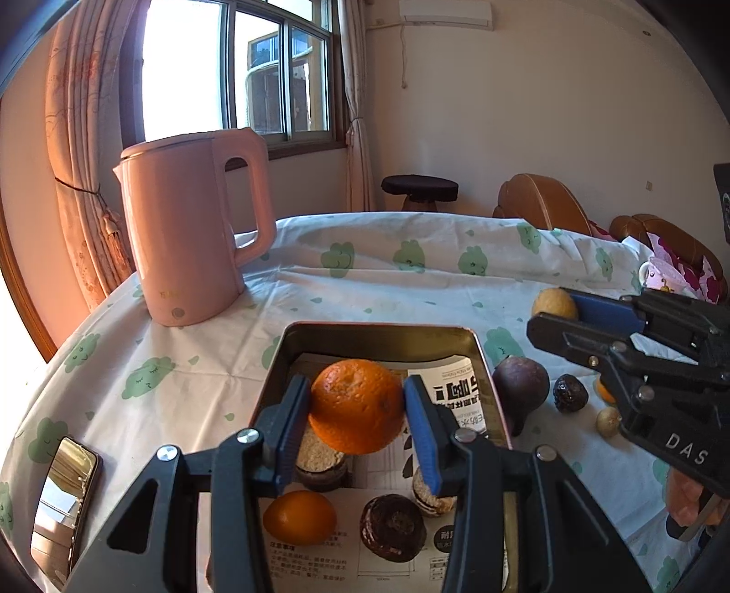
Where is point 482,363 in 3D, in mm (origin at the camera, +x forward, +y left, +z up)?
(179, -88, -36)

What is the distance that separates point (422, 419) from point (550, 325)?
0.073 meters

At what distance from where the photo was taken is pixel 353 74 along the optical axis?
1.584 metres

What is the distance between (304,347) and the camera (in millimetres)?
235

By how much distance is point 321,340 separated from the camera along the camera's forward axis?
0.229 metres

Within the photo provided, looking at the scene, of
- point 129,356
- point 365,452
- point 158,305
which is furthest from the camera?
point 158,305

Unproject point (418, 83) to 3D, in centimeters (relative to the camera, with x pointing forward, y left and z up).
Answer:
(177.5, -52.8, 198.0)

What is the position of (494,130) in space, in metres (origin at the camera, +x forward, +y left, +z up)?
(1.802, -1.173, 1.552)

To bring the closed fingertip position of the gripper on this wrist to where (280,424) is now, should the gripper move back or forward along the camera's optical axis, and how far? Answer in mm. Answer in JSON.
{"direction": "back", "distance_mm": 47}

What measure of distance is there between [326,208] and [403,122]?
3.591 feet

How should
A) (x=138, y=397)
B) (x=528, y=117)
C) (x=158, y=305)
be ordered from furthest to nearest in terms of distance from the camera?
(x=528, y=117) → (x=158, y=305) → (x=138, y=397)

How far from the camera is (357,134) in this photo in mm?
1935

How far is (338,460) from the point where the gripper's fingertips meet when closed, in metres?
0.050

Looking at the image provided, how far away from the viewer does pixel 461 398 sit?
19.9 centimetres

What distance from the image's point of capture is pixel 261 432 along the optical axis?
7.9 centimetres

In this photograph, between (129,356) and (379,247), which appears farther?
(379,247)

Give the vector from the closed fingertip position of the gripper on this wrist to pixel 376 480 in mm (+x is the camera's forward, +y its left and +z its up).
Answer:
(25, -13, -73)

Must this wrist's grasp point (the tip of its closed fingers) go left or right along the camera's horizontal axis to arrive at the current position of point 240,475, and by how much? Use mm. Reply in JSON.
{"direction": "left", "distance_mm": 30}

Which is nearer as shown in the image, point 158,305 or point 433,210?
point 158,305

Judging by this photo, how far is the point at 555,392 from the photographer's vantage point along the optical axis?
0.611 feet

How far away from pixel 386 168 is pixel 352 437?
103.96 inches

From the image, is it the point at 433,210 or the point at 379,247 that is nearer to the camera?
the point at 379,247

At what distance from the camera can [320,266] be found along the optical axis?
36.5cm

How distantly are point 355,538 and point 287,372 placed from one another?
0.142m

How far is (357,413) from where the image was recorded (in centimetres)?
10.7

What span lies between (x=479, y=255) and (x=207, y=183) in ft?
1.180

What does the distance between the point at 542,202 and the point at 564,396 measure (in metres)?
1.325
